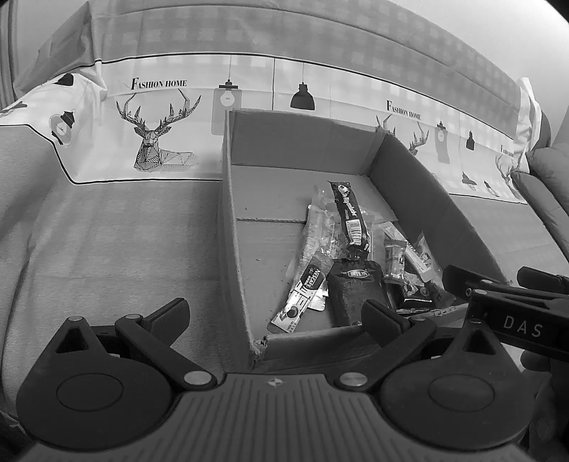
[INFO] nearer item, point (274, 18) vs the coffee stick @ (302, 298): the coffee stick @ (302, 298)
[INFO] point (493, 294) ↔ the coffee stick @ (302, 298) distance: 184 millimetres
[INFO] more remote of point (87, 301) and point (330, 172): point (330, 172)
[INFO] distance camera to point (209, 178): 441 millimetres
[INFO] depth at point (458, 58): 540 millimetres
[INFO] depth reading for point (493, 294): 97 millimetres
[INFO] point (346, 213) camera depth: 313 millimetres
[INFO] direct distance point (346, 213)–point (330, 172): 180 millimetres
